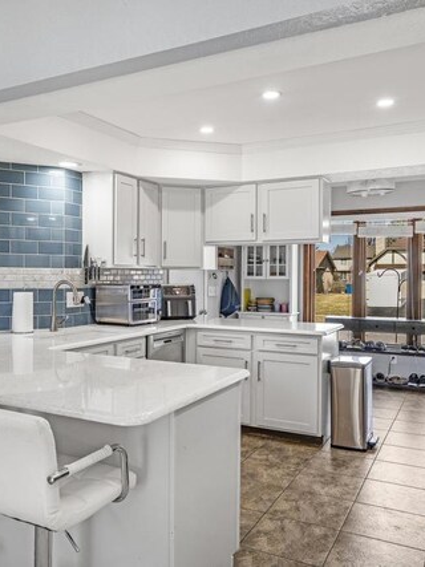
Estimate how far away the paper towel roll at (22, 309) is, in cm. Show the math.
Endpoints: (22, 291), (22, 333)
Physical size ≈ 31.4 cm
Size in pixels = 333 − 291 = 42 px
Focal length ≈ 520 px
Distance from the camera = focal length × physical size / size in pixels = 520 × 31.4 / 42 = 388.8 cm
